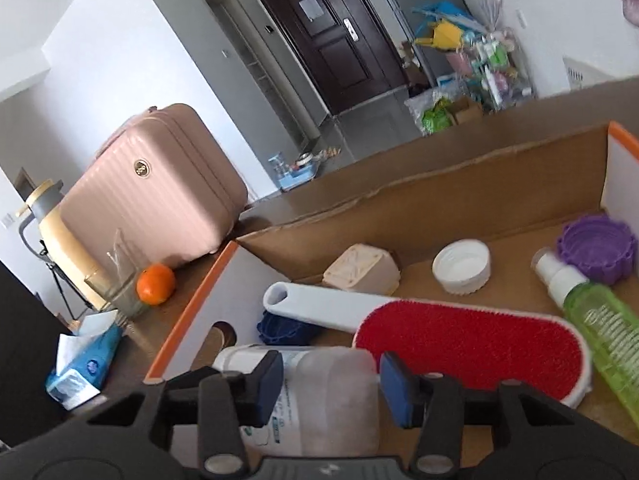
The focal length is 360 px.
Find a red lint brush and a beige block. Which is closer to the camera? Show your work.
Red lint brush: pixel (470, 351), depth ≈ 15.9 cm
Beige block: pixel (362, 269), depth ≈ 25.0 cm
Depths: 15.9 < 25.0
Closer to the camera: red lint brush
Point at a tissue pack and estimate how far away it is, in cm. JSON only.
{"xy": [84, 360], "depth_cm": 38.9}
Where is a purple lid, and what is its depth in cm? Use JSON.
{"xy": [598, 249], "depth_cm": 16.8}
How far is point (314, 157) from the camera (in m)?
3.038
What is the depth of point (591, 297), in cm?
14.2
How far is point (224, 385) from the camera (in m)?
0.087
